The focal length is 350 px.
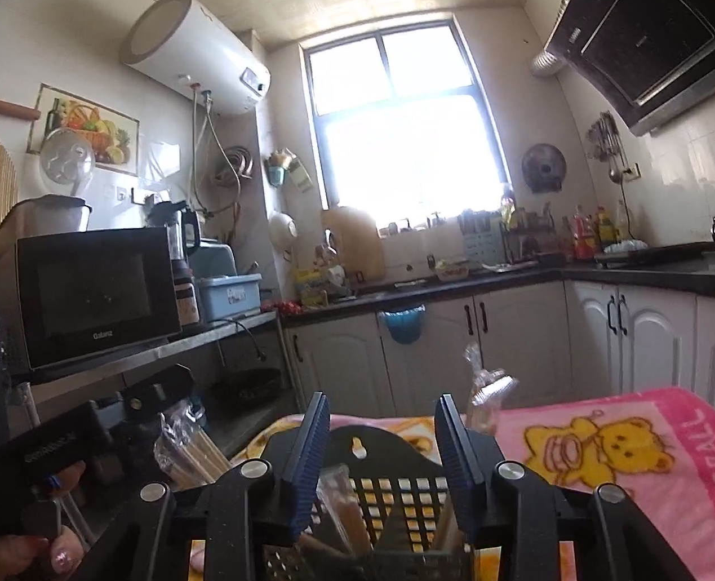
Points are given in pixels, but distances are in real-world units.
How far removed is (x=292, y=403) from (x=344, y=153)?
5.057 ft

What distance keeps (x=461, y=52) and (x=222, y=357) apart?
8.041 feet

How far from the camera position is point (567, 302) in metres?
1.276

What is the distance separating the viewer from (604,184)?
1.526m

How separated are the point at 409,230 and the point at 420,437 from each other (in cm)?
158.9

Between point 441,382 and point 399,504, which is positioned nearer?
point 399,504

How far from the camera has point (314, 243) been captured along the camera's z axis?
6.657 ft

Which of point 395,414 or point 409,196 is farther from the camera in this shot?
point 409,196

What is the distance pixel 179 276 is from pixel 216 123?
1307 mm

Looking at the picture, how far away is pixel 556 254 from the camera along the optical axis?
1546 millimetres

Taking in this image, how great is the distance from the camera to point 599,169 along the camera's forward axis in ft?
5.071

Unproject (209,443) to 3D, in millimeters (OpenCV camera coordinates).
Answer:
(-108, 106, 214)

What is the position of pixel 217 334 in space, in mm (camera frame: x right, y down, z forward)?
(-446, 132, 1033)

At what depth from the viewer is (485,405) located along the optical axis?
0.136 metres

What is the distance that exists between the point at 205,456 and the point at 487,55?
99.43 inches

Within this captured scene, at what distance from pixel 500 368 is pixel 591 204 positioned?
46.90 inches

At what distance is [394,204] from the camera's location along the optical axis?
2046mm

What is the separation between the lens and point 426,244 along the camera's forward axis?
6.391 ft

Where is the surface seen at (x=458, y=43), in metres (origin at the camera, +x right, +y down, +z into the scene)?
(0.671, -1.782, 1.923)

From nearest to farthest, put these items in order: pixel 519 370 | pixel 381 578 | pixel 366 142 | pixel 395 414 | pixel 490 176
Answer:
pixel 381 578 < pixel 519 370 < pixel 395 414 < pixel 490 176 < pixel 366 142

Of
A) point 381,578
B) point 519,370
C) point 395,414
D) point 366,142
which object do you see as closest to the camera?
point 381,578

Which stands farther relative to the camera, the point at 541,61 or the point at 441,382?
the point at 541,61

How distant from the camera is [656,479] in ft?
0.736
